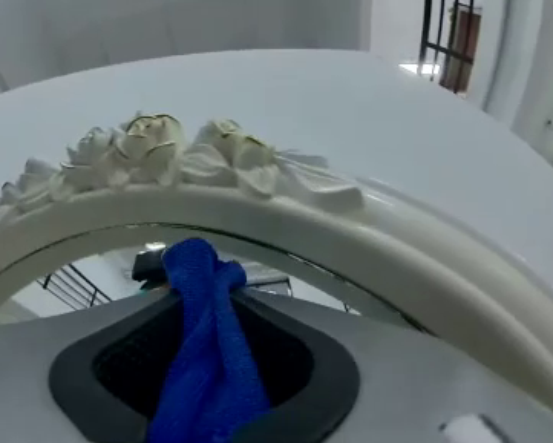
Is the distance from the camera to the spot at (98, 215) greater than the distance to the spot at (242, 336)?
Yes.

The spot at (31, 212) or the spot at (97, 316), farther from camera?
The spot at (31, 212).

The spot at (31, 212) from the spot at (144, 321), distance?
148 mm.

